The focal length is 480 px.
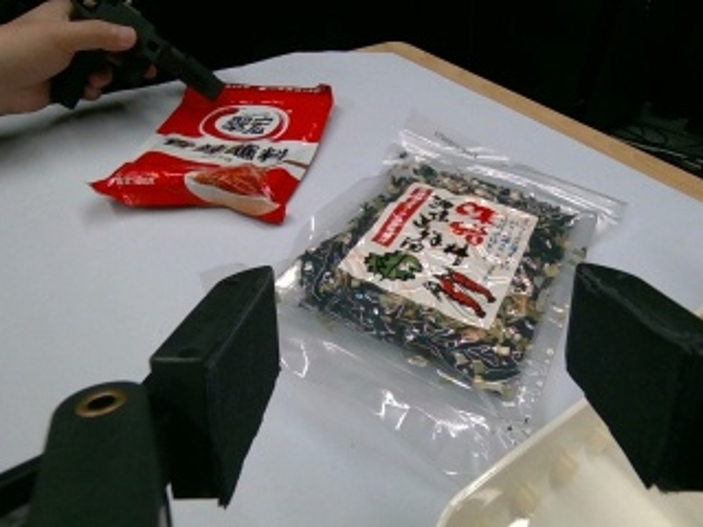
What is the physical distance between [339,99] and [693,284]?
376 mm

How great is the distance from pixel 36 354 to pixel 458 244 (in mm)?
260

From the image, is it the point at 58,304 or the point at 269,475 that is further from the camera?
the point at 58,304

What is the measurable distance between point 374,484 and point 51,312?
223 mm

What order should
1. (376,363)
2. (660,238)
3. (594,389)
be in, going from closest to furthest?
(594,389) → (376,363) → (660,238)

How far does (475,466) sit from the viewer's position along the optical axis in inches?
8.42

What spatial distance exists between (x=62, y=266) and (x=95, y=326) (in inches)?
2.60

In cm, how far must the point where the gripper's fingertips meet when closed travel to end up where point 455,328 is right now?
16.3

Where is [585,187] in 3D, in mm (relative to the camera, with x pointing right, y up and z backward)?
(198, 64, -391)

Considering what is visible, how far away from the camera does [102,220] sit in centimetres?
36.8

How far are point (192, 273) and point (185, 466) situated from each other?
0.268 m

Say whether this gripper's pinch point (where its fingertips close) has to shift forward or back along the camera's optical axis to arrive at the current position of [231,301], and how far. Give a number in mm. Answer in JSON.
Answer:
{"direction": "back", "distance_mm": 28}

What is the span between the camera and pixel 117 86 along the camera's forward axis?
527mm

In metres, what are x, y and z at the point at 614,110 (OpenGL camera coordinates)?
(0.981, 0.571, -1.714)

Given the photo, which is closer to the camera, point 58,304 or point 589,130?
point 58,304

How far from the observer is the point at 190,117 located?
0.478m

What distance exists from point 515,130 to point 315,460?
374 millimetres

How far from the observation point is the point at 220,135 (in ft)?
1.489

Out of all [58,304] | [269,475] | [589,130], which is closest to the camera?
[269,475]

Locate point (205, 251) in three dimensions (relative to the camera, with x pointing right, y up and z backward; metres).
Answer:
(-0.101, 0.008, -0.341)

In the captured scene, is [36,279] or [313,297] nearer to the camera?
[313,297]

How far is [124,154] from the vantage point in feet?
1.438

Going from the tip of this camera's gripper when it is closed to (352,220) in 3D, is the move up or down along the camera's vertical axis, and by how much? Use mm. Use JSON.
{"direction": "up", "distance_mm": 39}

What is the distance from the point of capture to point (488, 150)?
40.9 cm

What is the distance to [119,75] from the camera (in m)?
0.465

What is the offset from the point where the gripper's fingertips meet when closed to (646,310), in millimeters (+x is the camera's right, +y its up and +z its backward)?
(32, 1, 37)

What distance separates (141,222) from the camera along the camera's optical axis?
0.365 m
